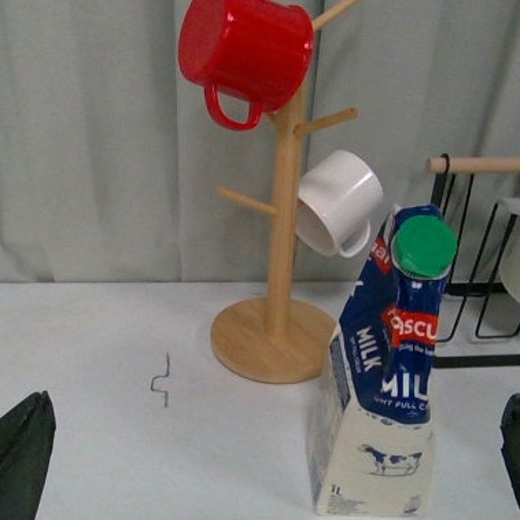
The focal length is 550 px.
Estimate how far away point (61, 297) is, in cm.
59.9
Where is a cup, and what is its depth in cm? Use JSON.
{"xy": [342, 191], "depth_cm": 45.1}
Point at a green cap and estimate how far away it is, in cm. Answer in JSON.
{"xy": [424, 246], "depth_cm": 27.0}
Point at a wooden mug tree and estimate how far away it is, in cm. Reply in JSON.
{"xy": [270, 339], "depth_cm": 51.2}
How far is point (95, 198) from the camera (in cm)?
53.9
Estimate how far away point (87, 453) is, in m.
0.416
